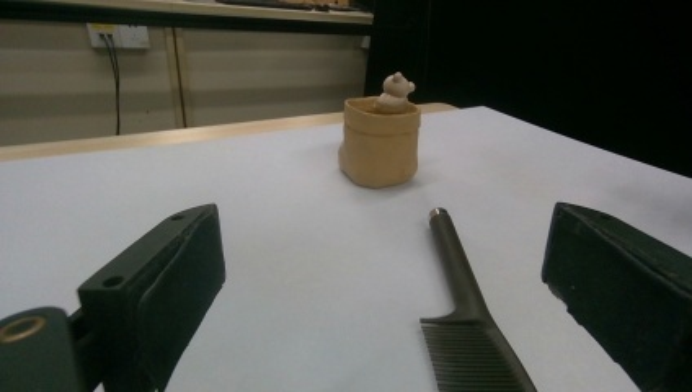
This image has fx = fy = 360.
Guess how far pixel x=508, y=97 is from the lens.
103.0 cm
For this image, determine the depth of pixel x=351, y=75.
184.9 cm
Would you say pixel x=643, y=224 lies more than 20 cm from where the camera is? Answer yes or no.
Yes
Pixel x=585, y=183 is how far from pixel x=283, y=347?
42.0 cm
